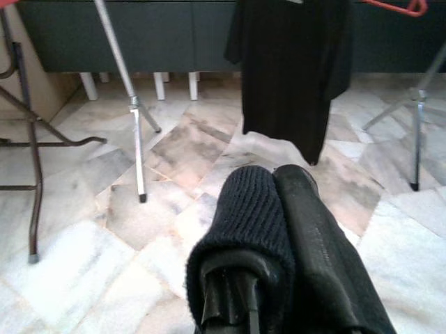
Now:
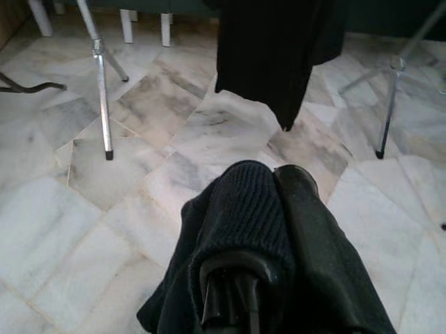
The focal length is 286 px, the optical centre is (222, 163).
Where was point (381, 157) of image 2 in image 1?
[417, 189]
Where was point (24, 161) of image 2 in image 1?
[68, 206]
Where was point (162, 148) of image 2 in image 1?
[192, 190]
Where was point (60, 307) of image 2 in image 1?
out of view
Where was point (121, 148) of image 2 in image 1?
[154, 191]
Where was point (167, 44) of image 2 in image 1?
[195, 98]
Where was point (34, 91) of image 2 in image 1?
[80, 144]
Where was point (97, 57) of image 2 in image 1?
[134, 111]
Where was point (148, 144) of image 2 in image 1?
[179, 186]
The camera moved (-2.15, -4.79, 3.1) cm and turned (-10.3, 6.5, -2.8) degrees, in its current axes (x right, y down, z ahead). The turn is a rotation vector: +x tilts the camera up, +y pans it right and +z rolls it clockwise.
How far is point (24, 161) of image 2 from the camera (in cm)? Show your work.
Same point in image 1: (68, 206)
Lens distortion: small
Without the rotation = (68, 206) rotated by (10.3, -6.5, 2.8) degrees = (24, 147)
Shift in y = 147 - 161 = -14 px
Pixels from centre = 147 - 163 = -16 px
Depth = (focal length * move down - pixels from centre * move ahead) / shift = (286 * (-4.79) - (-16) * 3.1) / (-14) = (-1369.94 - (-49.6)) / (-14) = -1320.34 / (-14) = 94.3 cm
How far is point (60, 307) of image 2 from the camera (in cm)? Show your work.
Same point in image 1: out of view, so can't triangulate
Depth by eye ~ 71.6 cm
